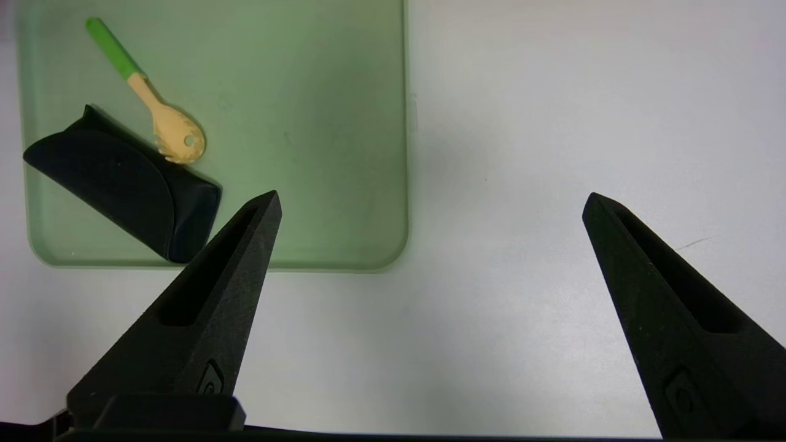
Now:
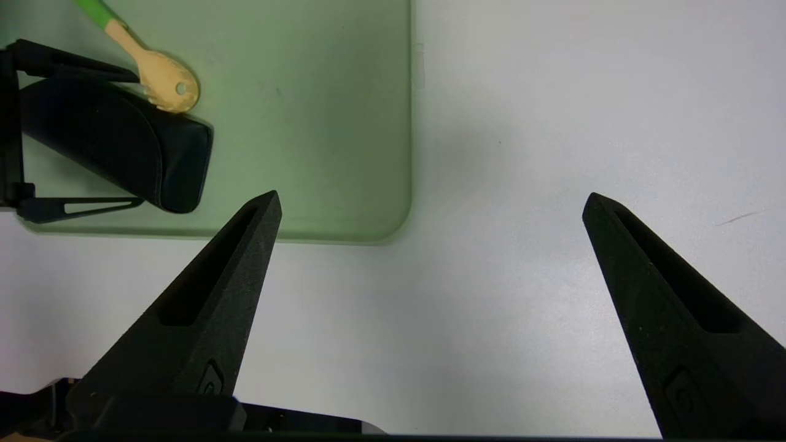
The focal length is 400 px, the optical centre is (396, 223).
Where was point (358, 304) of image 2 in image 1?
[359, 327]
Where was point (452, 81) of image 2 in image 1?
[440, 125]
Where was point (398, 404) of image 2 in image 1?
[398, 422]
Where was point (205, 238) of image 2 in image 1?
hidden
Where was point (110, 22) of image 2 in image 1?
[133, 74]
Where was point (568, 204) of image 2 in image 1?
[547, 232]
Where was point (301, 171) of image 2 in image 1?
[305, 206]
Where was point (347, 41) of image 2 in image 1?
[347, 90]
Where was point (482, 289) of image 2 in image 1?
[473, 310]
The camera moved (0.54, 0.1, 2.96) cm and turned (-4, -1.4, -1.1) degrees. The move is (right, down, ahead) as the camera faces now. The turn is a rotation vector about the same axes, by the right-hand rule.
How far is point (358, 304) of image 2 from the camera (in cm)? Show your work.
Match in image 1: (359, 327)
Lens distortion: small
With the camera's turn undone = (359, 327) rotated by (4, 1.4, 1.1) degrees = (368, 297)
Disparity in x = 368 - 358 = 10 px
Pixels from centre = 368 - 396 = -28 px
Depth = (focal length * move right - pixels from centre * move ahead) / disparity = (400 * 0.54 - (-28) * 2.96) / 10 = (216 - (-82.88)) / 10 = 298.88 / 10 = 29.9 cm
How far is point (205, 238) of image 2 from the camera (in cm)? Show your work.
Match in image 1: hidden, so can't triangulate
Depth by eye ~ 33.0 cm
